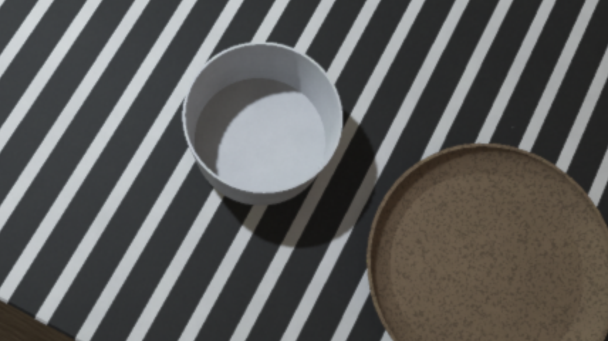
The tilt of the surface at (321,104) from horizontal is 83°.
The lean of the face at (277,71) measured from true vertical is 6°.
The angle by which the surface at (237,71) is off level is 84°.
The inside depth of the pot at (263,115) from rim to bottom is 5.0 centimetres.
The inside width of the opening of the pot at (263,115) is 10.6 centimetres.
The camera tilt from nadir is 17°.
